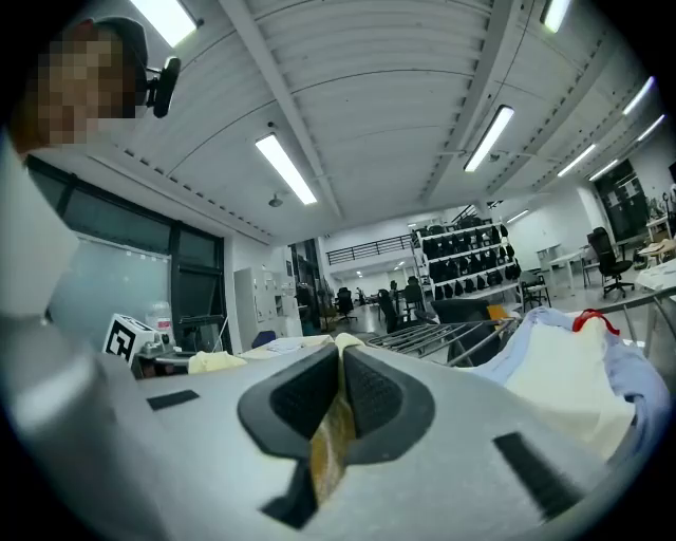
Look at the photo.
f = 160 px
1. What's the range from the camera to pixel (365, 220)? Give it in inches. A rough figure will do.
Pixel (365, 220) sits about 138 in away.
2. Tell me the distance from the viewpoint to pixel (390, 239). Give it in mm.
That's 5104 mm.
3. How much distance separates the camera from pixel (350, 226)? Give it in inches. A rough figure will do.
It's 143 in away.
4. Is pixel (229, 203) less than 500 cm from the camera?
yes
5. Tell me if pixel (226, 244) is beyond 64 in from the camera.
yes
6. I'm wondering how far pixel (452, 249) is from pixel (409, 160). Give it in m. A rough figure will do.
They're about 1.76 m apart.
